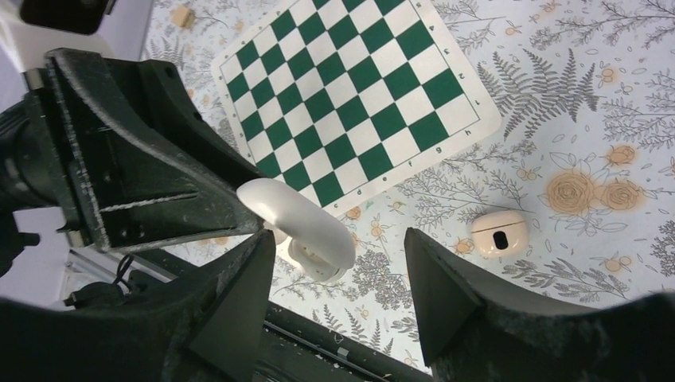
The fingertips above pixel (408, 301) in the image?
Yes.
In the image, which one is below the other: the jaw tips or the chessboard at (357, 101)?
The jaw tips.
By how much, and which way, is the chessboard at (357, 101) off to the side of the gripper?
Right by 2.3 centimeters.
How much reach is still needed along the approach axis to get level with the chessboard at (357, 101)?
30.3 centimeters.
